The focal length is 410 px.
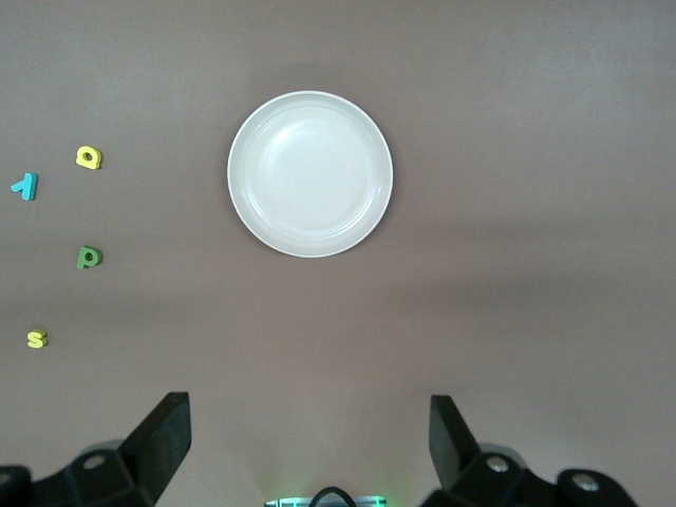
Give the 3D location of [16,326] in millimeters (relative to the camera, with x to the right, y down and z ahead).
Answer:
(-450, 100, 562)

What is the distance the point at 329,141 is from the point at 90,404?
516 millimetres

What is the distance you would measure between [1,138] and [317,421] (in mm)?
558

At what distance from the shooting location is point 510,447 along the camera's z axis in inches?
24.85

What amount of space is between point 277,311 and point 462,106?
13.99 inches

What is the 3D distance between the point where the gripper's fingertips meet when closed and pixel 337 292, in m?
0.393

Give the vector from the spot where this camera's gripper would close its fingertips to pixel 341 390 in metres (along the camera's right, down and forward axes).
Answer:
(0.012, 0.138, 0.434)

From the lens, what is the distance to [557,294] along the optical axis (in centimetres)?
56.2

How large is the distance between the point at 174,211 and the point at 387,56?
0.324 meters

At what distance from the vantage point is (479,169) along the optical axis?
515mm

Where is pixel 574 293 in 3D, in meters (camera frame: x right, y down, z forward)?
(0.323, 0.053, 0.562)

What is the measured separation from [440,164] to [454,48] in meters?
0.134

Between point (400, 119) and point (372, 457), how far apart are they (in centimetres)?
49.9

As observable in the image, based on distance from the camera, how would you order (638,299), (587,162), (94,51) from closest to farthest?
(94,51) → (587,162) → (638,299)

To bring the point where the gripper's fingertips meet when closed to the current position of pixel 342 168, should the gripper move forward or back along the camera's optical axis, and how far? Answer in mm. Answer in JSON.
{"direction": "forward", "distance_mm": 344}

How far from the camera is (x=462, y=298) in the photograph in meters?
0.561

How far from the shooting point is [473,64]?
48.2 centimetres

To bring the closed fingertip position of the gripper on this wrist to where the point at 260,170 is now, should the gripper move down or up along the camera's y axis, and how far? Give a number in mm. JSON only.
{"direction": "up", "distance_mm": 164}

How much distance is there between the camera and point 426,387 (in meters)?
0.598

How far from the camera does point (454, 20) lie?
18.46 inches

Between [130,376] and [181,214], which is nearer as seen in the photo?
[181,214]

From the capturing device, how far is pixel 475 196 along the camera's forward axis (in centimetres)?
52.4

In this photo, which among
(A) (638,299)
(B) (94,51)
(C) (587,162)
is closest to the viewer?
(B) (94,51)

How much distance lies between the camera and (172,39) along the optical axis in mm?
468

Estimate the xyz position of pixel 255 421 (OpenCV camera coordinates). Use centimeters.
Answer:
(-12.9, 25.1, 61.2)

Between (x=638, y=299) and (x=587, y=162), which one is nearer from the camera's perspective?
(x=587, y=162)

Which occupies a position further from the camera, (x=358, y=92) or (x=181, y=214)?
(x=181, y=214)
